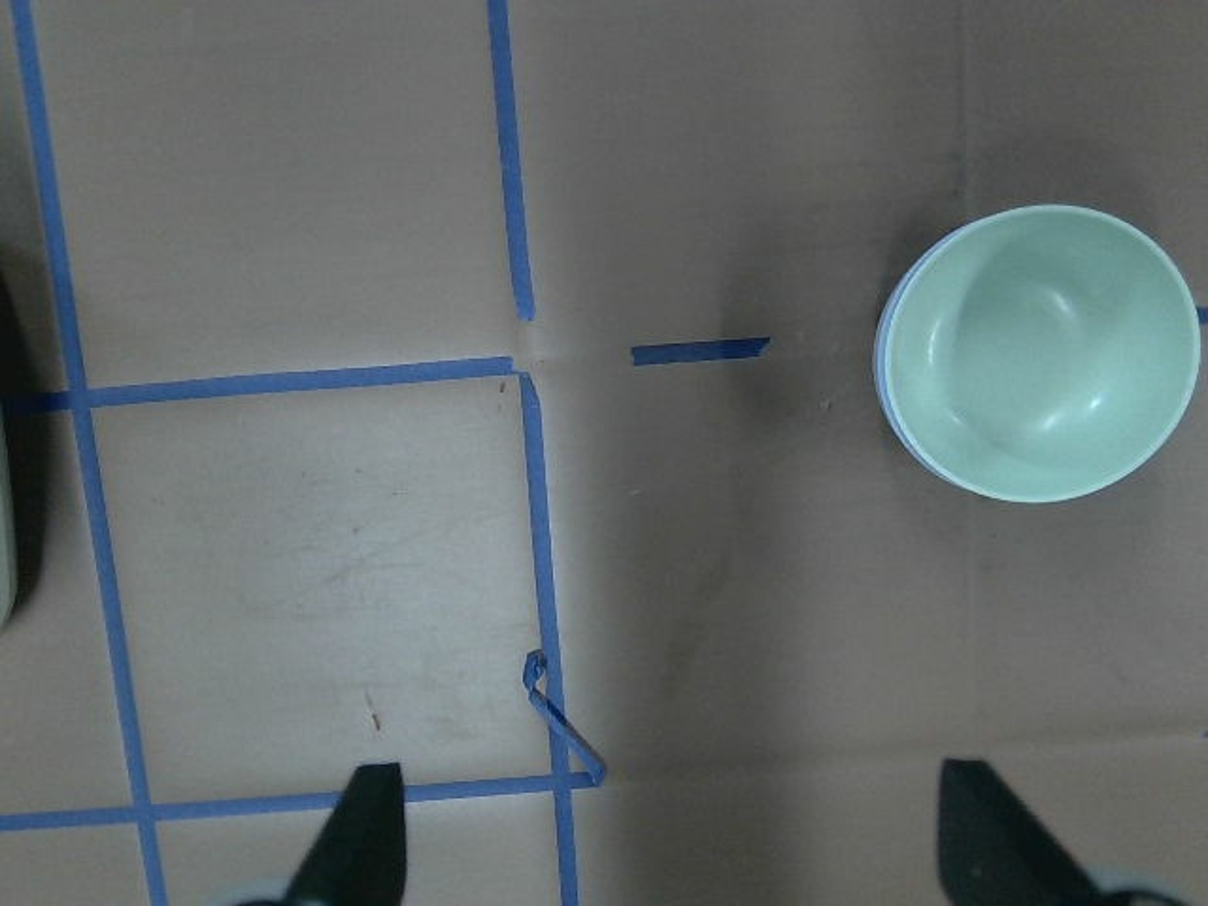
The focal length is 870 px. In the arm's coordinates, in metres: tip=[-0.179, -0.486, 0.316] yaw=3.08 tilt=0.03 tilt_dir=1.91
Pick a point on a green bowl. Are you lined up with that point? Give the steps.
Green bowl: at (1042, 353)
Where the gripper would land: (624, 481)
Error right in the image: about 0.220 m
Error up in the image: about 0.067 m
Image right, in the arm's axes = (cos(yaw), sin(yaw)) = (cos(3.08), sin(3.08)) = (-0.998, 0.062)
Image up, in the arm's axes = (-sin(yaw), cos(yaw)) = (-0.062, -0.998)
Move = error right * image right + error up * image up = 0.220 * (-0.998, 0.062) + 0.067 * (-0.062, -0.998) = (-0.224, -0.053) m
Goal = tip + move = (-0.179, -0.486) + (-0.224, -0.053) = (-0.403, -0.539) m
Distance to move = sqrt((-0.224)^2 + (-0.053)^2) = 0.230 m
Lined up (within 0.02 m)? 0.230 >= 0.02, so no
